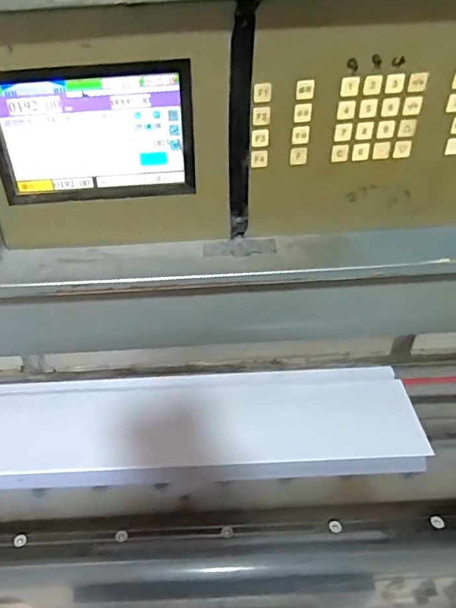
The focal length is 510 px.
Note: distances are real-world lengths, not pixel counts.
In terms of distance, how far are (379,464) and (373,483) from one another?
0.761 ft

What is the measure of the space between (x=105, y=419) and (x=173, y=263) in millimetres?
398

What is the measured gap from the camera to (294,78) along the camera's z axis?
1.367 feet

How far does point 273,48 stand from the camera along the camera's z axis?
0.400m

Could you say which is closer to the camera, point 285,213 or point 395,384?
point 285,213

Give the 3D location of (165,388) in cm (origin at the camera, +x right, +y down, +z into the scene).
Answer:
(-9.9, 13.4, 79.2)

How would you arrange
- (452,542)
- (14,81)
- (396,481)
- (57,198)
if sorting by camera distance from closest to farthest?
(14,81), (57,198), (396,481), (452,542)

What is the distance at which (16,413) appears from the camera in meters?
0.783

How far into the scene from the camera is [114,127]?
0.428 m

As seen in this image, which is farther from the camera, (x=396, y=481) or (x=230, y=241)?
(x=396, y=481)

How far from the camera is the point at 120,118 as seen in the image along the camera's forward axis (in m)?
0.424

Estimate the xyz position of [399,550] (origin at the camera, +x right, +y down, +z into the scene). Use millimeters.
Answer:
(347, 503, 1043)

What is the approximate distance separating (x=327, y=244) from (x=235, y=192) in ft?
0.335

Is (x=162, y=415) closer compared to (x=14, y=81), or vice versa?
(x=14, y=81)

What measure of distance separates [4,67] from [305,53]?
0.229 metres

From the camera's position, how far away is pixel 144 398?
78.3 cm

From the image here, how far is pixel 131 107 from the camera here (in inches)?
16.54

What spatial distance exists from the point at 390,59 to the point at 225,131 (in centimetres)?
13.5

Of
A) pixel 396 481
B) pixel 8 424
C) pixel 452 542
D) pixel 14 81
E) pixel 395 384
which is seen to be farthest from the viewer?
pixel 452 542

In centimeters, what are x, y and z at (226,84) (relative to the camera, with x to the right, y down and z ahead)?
(-0.3, -17.1, 41.3)

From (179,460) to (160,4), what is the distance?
60.4 centimetres

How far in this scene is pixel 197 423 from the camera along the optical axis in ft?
2.588

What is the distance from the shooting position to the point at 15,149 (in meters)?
0.428
